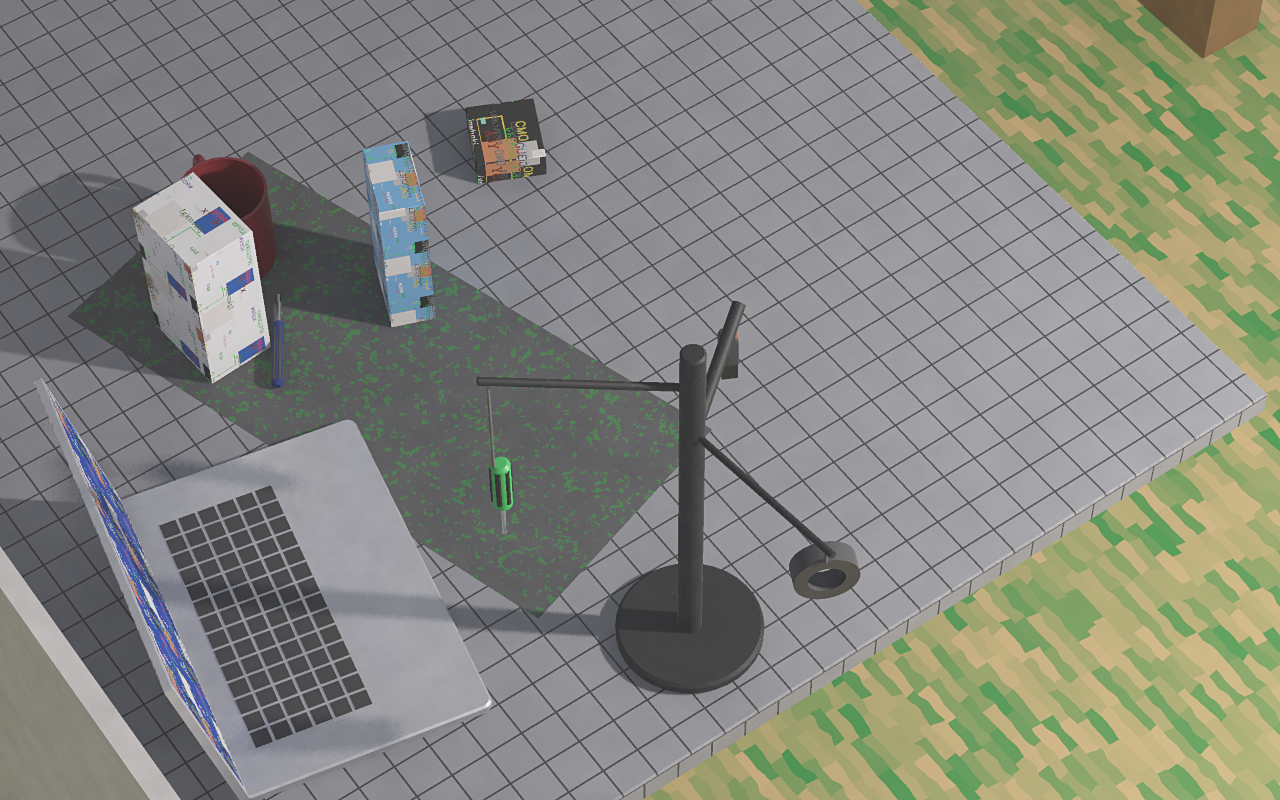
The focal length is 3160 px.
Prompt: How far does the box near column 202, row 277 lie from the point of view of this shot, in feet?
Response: 9.7 feet

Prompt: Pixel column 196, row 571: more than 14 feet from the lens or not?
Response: No

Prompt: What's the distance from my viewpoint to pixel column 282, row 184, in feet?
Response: 10.6 feet

